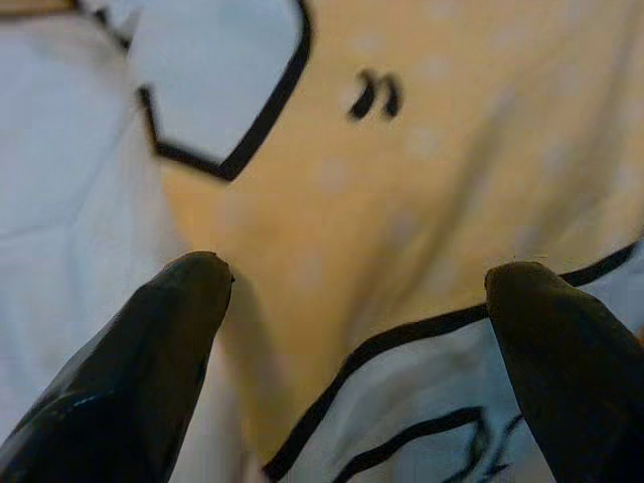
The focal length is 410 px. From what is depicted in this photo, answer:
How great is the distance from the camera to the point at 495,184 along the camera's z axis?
11.8cm

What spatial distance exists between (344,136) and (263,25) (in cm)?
4.4

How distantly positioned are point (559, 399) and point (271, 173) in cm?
8.2

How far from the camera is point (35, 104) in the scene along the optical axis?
0.517 feet

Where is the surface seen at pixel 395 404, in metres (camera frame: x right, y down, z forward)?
(0.021, 0.046, 0.119)

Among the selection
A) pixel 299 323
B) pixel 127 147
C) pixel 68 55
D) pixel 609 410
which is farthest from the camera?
pixel 68 55

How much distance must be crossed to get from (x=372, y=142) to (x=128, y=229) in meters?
0.08

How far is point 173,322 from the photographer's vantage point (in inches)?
2.80

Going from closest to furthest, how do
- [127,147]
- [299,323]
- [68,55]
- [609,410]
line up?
[609,410] → [299,323] → [127,147] → [68,55]

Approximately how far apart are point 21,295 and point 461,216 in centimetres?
13.3

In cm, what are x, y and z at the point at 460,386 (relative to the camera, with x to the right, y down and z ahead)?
(4.0, 4.2, 12.2)

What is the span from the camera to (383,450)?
0.12 m

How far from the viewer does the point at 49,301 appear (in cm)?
12.4

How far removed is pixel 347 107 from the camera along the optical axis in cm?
11.7

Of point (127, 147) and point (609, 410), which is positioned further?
point (127, 147)

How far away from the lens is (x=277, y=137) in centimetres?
11.4

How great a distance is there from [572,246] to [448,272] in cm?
4.2

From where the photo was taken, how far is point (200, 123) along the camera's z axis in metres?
0.11

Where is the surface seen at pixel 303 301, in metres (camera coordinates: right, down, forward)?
(-0.006, 0.015, 0.108)

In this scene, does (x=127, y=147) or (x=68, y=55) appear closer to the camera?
(x=127, y=147)

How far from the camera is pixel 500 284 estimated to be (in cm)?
9.5

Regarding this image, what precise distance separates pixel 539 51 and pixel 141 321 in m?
0.13

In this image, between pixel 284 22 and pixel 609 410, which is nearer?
pixel 609 410
